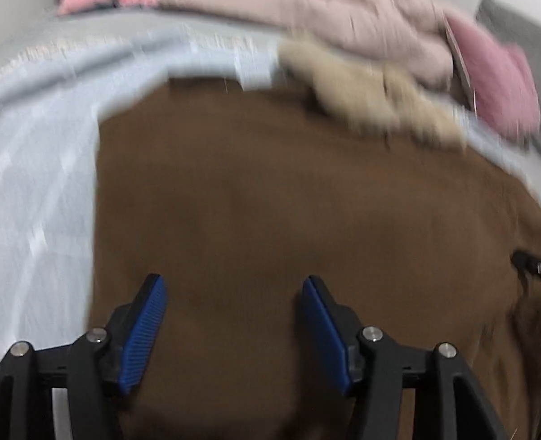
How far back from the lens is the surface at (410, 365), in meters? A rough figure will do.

approx. 0.07 m

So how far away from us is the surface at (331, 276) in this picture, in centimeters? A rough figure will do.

approx. 13 cm

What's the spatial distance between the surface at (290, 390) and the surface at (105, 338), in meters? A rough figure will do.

approx. 0.07 m

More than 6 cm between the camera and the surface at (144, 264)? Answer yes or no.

yes

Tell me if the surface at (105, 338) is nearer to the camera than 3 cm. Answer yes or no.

no

